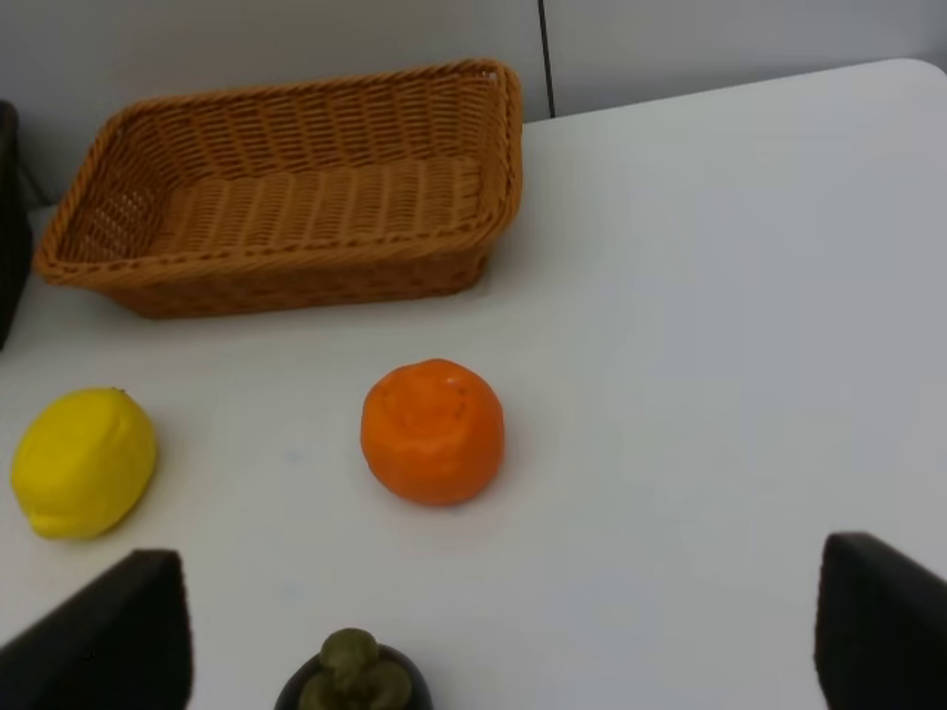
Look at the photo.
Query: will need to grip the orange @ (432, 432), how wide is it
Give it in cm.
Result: 7.0
